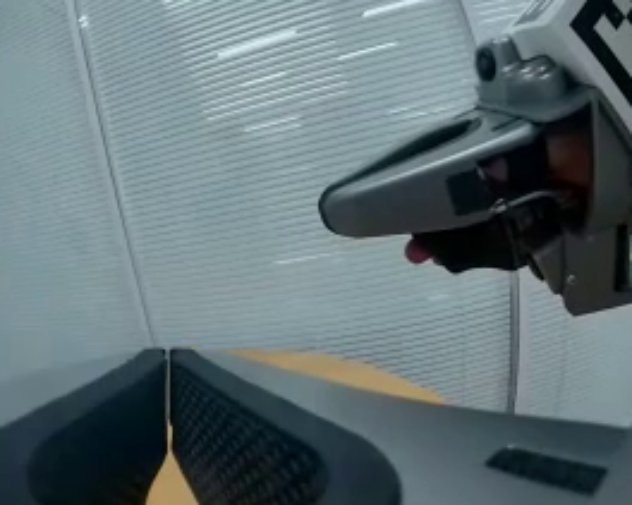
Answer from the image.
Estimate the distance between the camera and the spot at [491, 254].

The camera is 8.4 in from the spot at [491, 254].

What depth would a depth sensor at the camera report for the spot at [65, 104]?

Somewhere near 33.4 in.

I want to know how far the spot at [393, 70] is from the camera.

I'd estimate 36.3 in.

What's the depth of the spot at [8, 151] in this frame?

The depth is 34.3 in.

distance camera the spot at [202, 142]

Depth: 36.5 in.

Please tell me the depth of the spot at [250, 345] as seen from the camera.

43.0 in, roughly.

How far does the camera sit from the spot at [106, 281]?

About 39.8 in.

